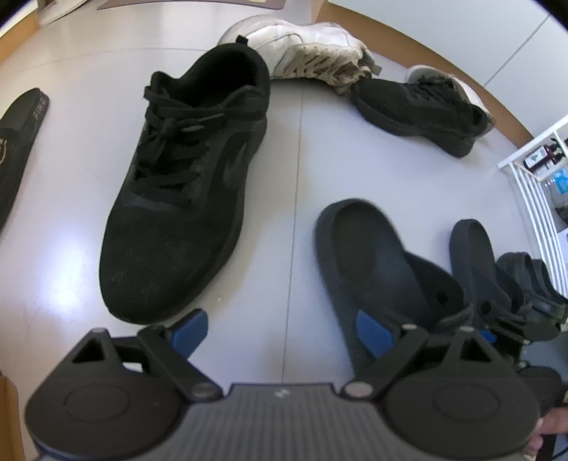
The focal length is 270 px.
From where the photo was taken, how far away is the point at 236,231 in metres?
0.237

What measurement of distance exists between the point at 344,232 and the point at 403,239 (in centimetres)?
11.9

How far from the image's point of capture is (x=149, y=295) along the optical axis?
175 mm

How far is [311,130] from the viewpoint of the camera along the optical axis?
0.336 m

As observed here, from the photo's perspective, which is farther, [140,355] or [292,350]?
[292,350]

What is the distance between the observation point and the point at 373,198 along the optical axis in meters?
0.323

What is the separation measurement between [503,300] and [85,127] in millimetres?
580

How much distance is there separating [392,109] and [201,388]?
1.402 ft

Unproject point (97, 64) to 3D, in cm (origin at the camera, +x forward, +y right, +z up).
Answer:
(29.5, -33.6, 34.0)

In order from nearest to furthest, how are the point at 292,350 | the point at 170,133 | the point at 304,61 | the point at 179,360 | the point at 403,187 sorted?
1. the point at 179,360
2. the point at 170,133
3. the point at 292,350
4. the point at 304,61
5. the point at 403,187

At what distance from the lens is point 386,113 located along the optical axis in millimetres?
348

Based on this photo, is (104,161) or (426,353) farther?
(104,161)

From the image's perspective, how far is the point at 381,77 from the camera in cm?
45.1

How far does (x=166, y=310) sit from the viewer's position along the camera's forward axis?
0.186 m

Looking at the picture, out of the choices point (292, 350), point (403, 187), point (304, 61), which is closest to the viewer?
point (292, 350)

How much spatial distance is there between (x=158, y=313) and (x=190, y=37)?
1.661ft

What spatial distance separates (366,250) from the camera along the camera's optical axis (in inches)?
9.79

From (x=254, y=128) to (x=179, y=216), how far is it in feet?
0.338

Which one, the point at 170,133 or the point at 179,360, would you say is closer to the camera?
the point at 179,360

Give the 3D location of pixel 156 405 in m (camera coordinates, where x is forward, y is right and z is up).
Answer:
(0.052, -0.031, -0.038)

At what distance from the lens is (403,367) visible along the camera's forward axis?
0.065 metres

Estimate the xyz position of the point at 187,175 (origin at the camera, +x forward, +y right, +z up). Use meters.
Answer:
(0.180, -0.070, 0.056)

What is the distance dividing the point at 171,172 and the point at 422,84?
1.389 ft
